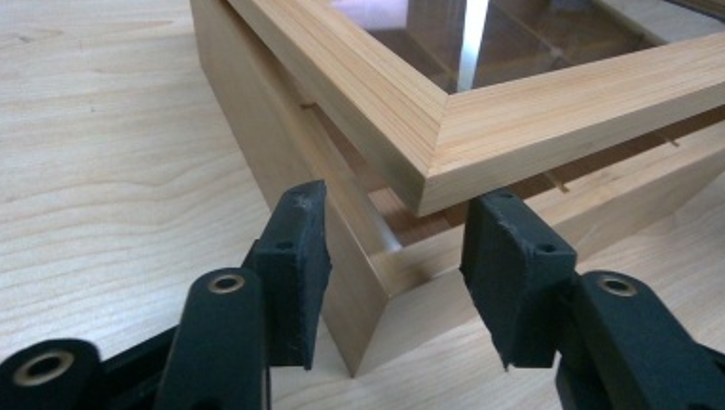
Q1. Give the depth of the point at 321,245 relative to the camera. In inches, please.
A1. roughly 3.7 inches

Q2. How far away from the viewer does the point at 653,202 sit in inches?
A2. roughly 7.5 inches

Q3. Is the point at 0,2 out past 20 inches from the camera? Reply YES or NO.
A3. NO

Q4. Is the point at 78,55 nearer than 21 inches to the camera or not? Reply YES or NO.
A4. YES

